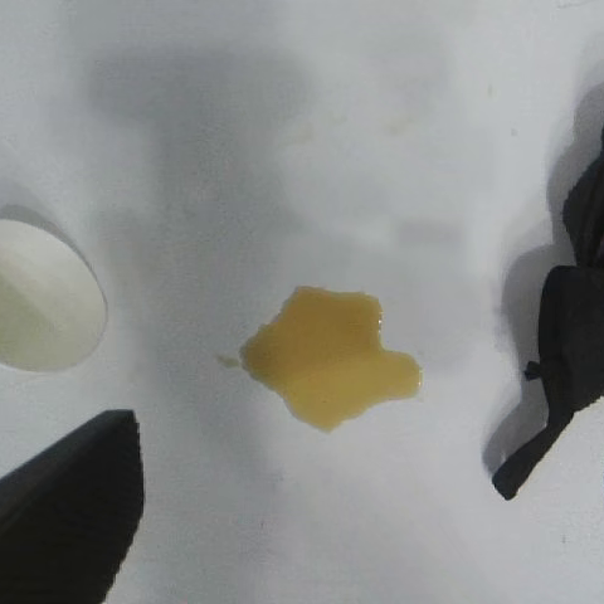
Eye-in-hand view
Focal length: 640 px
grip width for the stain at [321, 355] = 6 cm
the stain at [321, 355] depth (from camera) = 28 cm
